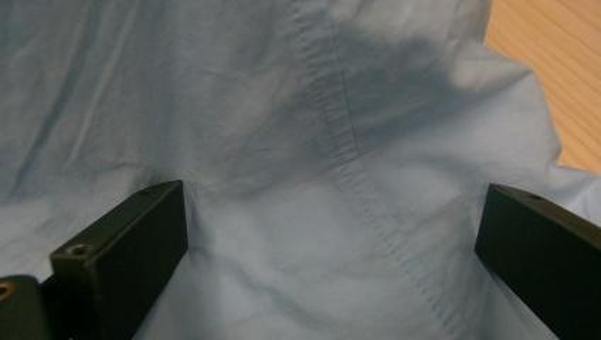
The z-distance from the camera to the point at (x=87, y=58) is 10.6 centimetres.
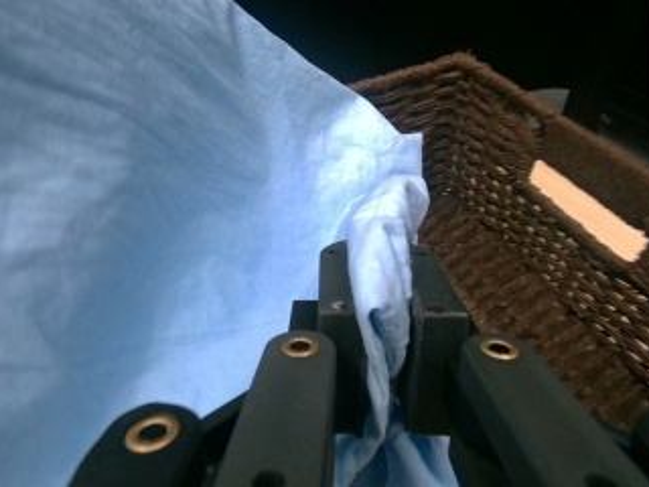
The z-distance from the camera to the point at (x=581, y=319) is 28.3 centimetres.
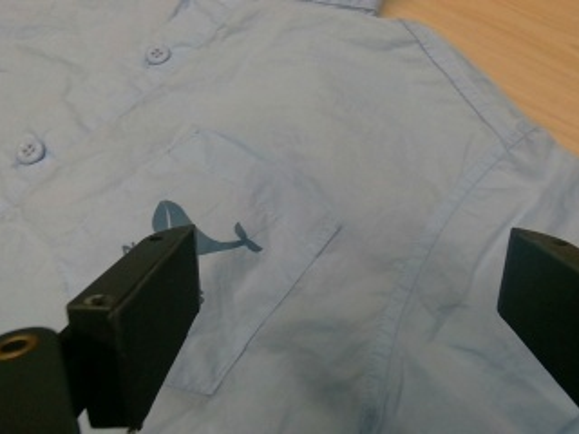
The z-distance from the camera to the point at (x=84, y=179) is 17.6 centimetres.
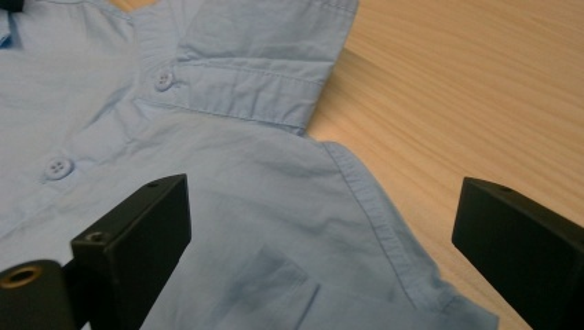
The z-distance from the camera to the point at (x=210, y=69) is 15.2 centimetres.
